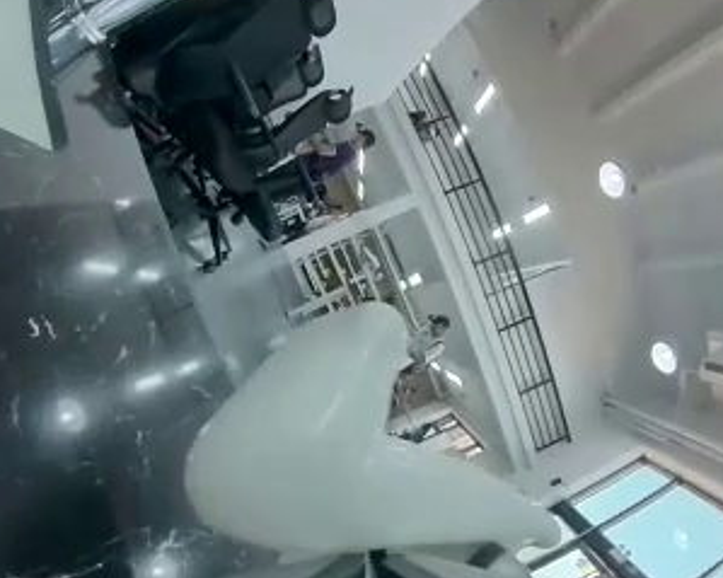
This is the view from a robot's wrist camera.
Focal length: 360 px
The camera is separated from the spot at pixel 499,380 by 6570 mm.
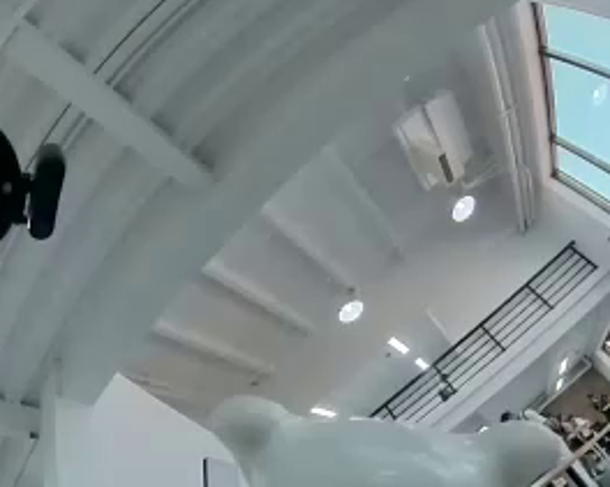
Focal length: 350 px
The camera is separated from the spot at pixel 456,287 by 7464 mm.
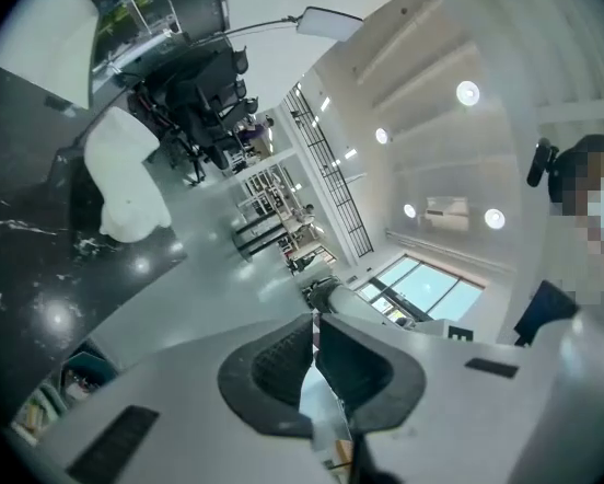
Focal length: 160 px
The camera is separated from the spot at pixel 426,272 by 5065 mm.
